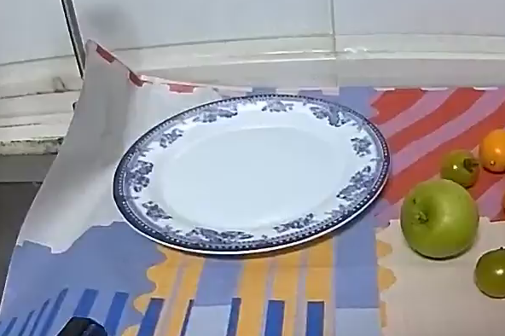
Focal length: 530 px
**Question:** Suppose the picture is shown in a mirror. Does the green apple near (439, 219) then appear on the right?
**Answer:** no

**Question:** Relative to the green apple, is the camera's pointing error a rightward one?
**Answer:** no

